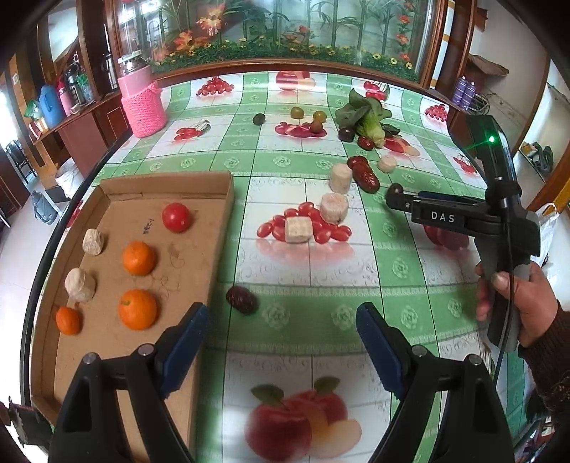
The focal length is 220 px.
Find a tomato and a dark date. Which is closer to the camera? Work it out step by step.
Tomato: pixel (177, 217), depth ≈ 19.3 cm
Dark date: pixel (240, 298), depth ≈ 16.7 cm
Compare the depths: 16.7 < 19.3
Answer: dark date
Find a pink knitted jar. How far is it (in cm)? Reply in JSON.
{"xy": [145, 113], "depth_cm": 29.5}
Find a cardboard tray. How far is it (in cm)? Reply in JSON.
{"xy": [123, 208], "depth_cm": 23.1}
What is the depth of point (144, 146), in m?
0.318
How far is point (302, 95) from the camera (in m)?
0.404
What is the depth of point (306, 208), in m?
0.235
